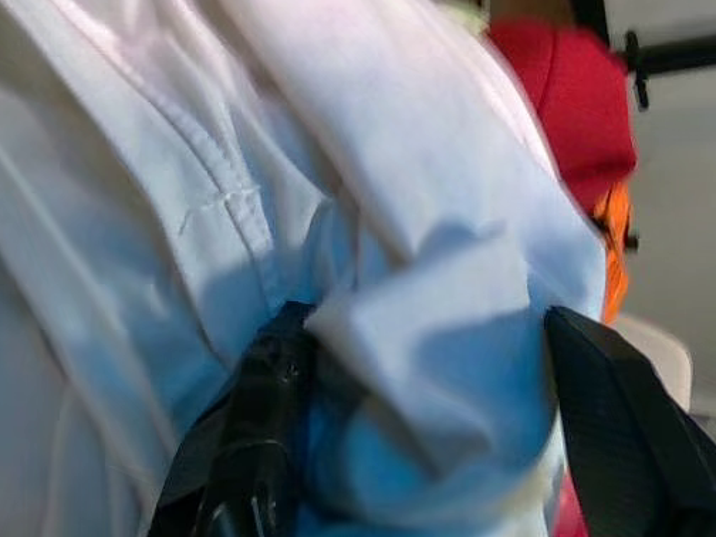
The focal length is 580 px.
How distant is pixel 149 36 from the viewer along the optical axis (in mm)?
105

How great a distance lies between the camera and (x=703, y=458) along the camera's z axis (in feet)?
0.223

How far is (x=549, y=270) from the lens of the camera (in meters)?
0.111

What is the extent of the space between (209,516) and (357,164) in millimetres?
64

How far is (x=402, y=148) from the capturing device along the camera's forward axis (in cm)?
10.6

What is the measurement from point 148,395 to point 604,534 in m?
0.070

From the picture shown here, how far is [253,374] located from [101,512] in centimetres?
3.0

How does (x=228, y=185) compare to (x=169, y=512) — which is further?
(x=228, y=185)

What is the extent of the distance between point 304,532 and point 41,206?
0.063 metres

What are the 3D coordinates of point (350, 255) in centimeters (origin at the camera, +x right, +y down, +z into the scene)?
(-0.1, -0.3, 10.4)

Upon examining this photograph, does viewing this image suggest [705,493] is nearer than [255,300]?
Yes

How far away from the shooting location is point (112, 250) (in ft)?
0.299

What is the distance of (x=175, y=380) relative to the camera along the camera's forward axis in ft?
0.304

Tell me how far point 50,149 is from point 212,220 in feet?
0.089

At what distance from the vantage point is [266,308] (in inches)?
3.95

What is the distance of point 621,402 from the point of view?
77 mm

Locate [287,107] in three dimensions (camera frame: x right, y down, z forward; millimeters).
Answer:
(-13, -31, 108)

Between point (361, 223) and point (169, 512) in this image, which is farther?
point (361, 223)

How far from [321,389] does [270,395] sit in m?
0.015

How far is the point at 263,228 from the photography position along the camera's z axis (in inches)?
4.01

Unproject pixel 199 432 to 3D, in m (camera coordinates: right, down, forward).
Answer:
(-0.021, 0.021, 0.076)
